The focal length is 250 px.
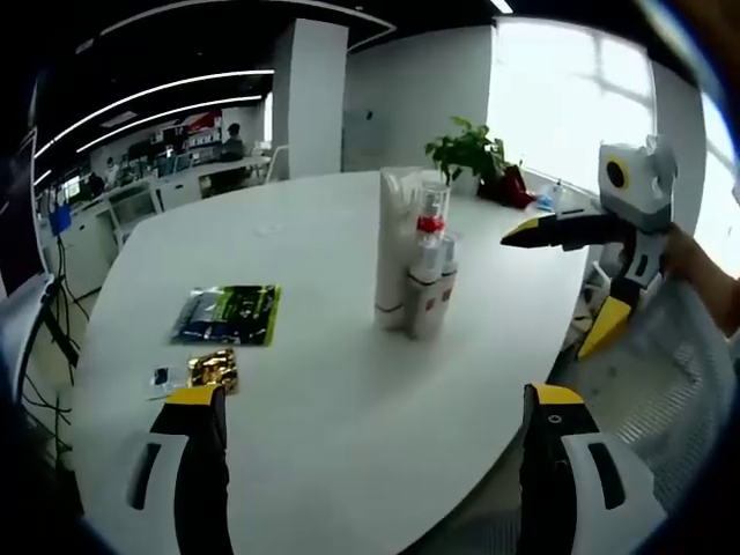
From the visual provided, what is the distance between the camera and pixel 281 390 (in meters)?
0.214

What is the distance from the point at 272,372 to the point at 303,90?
3.037m

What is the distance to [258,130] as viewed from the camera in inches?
161.13

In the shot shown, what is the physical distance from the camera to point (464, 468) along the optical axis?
153 millimetres

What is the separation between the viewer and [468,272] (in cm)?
42.8

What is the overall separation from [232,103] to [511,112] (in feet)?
16.344

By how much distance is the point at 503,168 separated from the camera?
0.872 m

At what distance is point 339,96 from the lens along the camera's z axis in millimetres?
2434

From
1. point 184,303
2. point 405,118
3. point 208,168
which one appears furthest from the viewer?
point 405,118

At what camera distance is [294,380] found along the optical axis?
226 millimetres

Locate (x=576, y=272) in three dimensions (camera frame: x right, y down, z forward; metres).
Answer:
(0.512, -0.014, 0.466)

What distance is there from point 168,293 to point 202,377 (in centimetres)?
22.1

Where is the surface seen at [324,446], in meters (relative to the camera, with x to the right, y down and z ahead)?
(-0.043, 0.145, 0.171)

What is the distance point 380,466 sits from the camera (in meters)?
0.159

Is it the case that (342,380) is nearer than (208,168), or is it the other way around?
(342,380)

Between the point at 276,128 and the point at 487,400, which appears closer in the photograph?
the point at 487,400

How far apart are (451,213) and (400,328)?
0.554 m
